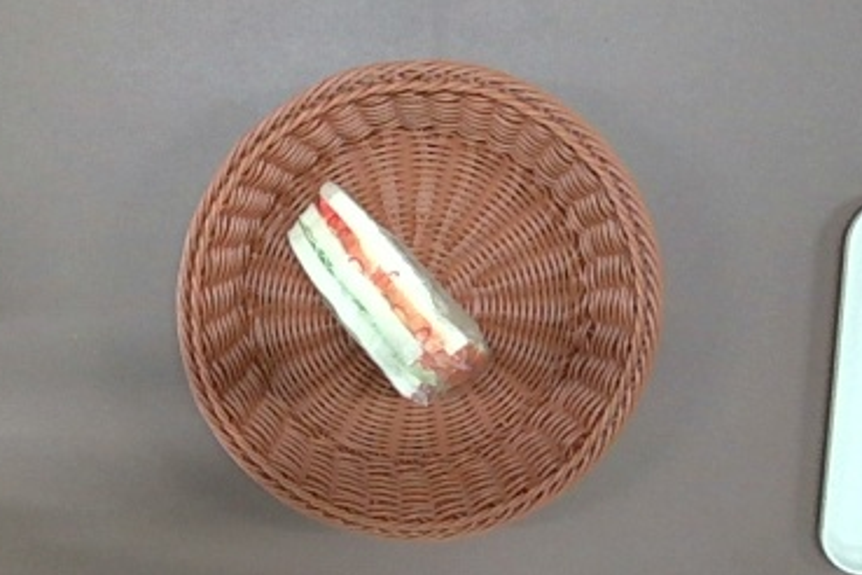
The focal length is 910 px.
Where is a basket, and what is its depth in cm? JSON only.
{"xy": [571, 344], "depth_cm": 59.1}
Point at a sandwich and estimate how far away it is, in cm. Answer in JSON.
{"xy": [381, 291], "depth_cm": 50.4}
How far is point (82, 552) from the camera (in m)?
0.647
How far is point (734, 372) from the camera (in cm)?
60.9
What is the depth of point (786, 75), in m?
0.565
